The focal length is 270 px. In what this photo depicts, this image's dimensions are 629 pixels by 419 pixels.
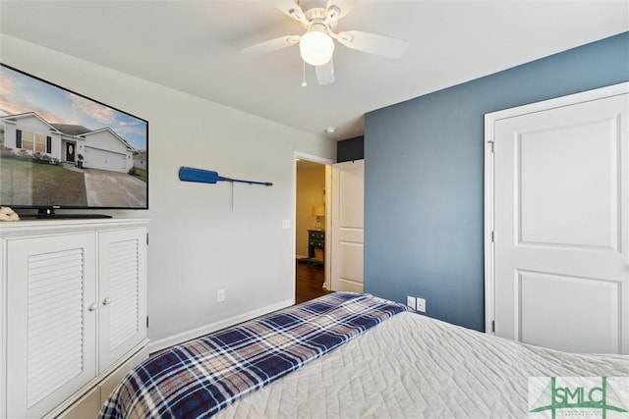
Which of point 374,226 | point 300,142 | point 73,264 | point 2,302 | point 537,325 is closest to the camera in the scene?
point 2,302

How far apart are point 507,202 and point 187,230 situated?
2.83 m

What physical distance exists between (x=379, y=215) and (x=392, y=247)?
378 millimetres

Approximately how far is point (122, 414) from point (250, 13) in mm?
1981

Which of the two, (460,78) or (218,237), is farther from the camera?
(218,237)

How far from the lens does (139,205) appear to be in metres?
2.08

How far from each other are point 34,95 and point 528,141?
10.5 feet

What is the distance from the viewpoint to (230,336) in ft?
4.35

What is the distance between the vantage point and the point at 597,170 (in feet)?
5.88

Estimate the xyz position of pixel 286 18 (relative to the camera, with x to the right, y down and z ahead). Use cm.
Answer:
(-16, -112, 156)

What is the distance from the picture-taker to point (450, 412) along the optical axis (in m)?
0.84

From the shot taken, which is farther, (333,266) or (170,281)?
(333,266)

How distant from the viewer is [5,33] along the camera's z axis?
5.53 ft

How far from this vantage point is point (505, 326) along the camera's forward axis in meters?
2.14

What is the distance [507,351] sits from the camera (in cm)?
119

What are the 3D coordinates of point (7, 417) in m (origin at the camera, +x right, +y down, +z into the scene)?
(-1.20, 0.81, 1.05)

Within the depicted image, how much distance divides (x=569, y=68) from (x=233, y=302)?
3575 mm

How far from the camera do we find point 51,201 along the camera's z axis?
4.95ft

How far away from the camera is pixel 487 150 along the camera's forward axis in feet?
7.32

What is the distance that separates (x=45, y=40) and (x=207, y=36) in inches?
42.4

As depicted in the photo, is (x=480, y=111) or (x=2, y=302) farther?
(x=480, y=111)

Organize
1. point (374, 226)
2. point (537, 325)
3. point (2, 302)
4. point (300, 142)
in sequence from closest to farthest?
point (2, 302)
point (537, 325)
point (374, 226)
point (300, 142)

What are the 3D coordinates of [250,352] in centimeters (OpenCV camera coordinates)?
(-28, 63, 117)
